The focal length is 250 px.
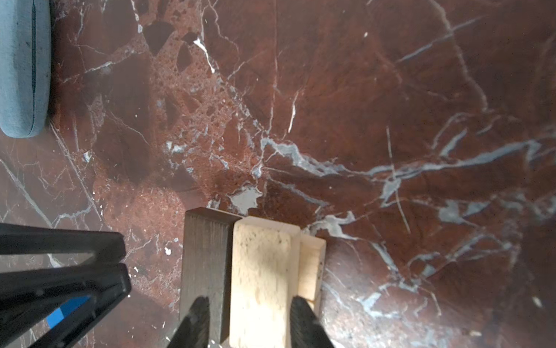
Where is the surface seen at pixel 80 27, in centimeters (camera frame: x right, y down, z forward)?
(-18.6, -12.8, 20.8)

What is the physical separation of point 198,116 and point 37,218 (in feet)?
0.867

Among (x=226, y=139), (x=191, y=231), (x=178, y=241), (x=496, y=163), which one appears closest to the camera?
(x=496, y=163)

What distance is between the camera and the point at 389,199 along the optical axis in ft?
0.397

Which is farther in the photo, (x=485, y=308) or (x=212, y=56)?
(x=212, y=56)

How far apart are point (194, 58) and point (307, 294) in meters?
0.147

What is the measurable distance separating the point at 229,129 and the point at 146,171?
83 millimetres

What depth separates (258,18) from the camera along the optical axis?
0.458ft

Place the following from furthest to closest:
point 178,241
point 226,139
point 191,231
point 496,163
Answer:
point 178,241 > point 226,139 > point 191,231 > point 496,163

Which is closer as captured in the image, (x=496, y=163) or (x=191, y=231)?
(x=496, y=163)

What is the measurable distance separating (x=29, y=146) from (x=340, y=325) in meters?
0.364

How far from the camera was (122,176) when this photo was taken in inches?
7.67

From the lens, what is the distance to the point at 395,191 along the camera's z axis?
12.0 cm

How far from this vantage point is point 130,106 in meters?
0.186

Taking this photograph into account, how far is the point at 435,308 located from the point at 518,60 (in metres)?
0.095

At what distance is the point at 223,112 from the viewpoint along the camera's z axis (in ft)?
0.501

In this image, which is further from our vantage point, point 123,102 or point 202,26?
point 123,102

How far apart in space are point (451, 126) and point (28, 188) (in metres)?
0.403

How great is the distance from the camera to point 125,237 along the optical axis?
197 mm

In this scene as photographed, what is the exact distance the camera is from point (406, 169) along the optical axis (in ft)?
0.386

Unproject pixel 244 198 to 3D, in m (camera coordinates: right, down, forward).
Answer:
(-0.021, 0.014, 0.150)

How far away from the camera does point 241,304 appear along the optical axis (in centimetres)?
12.1

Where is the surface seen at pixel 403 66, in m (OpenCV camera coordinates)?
(0.053, -0.044, 0.115)
